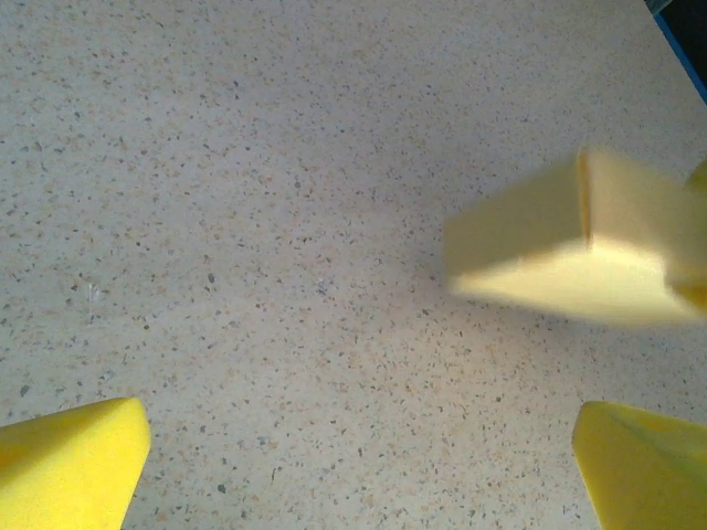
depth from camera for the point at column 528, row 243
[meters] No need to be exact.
0.19 m
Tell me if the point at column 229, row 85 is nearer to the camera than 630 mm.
Yep
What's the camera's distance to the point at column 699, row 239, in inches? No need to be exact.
7 in
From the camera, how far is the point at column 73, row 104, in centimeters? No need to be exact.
24 cm
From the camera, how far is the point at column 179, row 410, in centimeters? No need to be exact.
21 cm
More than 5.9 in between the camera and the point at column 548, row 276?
Yep
